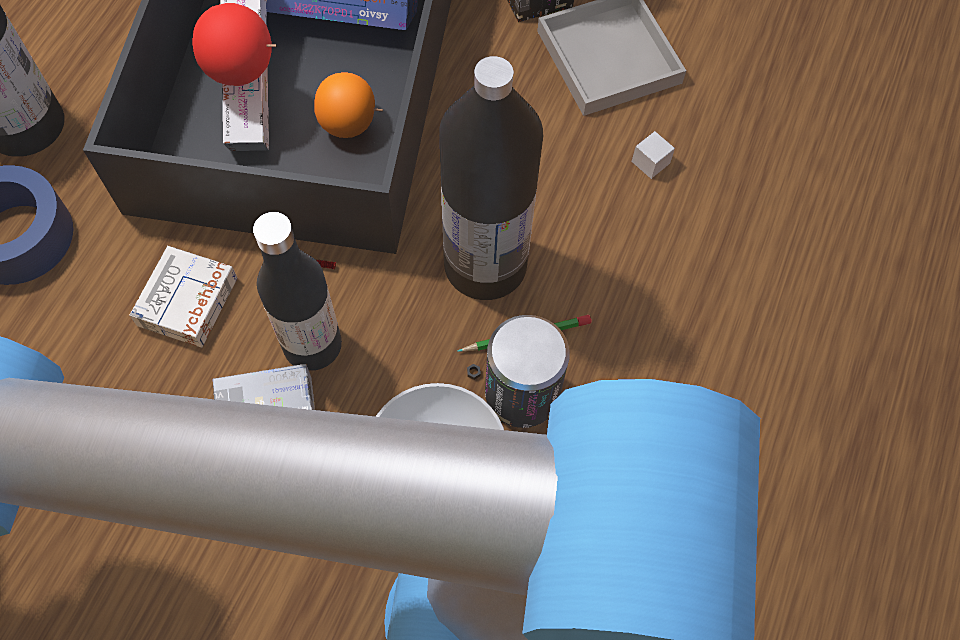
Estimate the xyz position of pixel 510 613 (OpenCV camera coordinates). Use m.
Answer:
(0.018, 0.173, 0.580)

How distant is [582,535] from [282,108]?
0.80 metres

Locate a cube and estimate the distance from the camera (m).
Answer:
(653, 154), 1.068 m

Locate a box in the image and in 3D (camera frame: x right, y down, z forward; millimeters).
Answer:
[184, 296], at (-297, -24, 990)

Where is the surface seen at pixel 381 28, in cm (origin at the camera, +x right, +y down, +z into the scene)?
(-11.7, -34.6, 117.0)

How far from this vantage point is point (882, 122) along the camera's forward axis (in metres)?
1.13

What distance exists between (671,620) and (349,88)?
761 mm

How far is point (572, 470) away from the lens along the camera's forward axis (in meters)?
0.47

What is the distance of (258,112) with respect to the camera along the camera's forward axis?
41.68 inches

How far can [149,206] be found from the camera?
1.03m

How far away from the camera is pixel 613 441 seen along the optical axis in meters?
0.46

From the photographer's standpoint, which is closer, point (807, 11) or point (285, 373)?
point (285, 373)

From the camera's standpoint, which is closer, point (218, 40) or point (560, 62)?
point (218, 40)

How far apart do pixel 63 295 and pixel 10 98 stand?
8.22 inches

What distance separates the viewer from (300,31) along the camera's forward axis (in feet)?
3.83

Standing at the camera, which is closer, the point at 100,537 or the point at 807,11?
the point at 100,537

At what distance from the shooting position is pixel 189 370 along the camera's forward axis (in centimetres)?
98.6

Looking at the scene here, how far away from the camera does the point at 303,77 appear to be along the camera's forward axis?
1138mm

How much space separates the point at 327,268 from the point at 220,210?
12.4 centimetres
